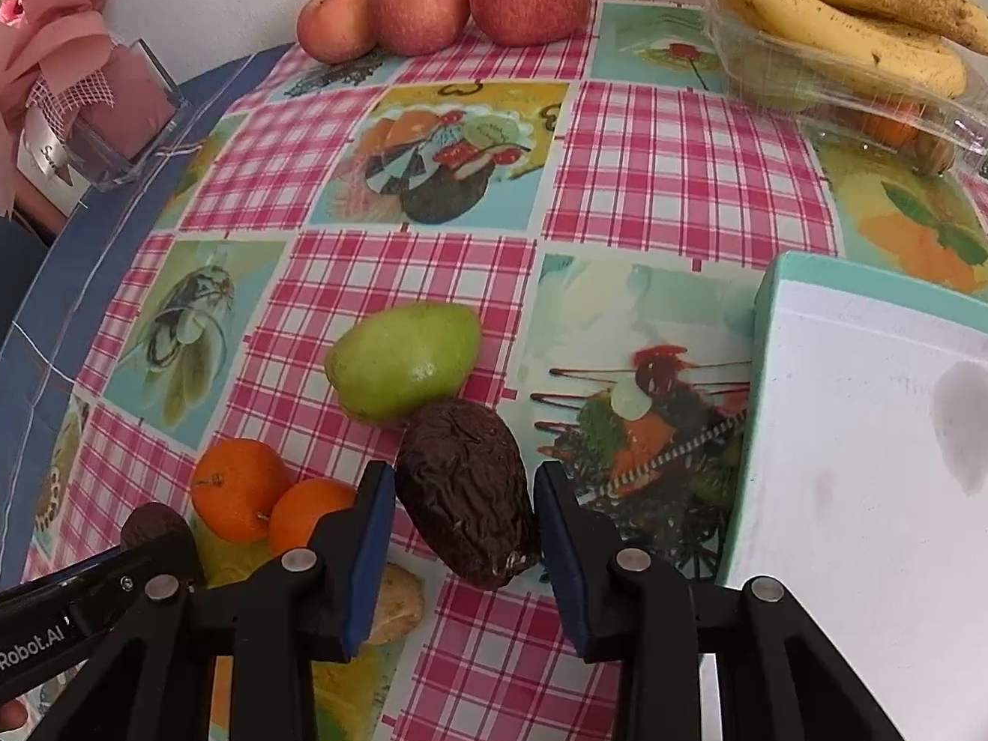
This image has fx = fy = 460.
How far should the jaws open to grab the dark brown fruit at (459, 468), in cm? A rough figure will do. Approx. 3 cm.
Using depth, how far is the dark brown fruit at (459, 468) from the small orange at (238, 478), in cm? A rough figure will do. Approx. 8 cm.
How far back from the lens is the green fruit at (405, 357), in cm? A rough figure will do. Approx. 14 cm.
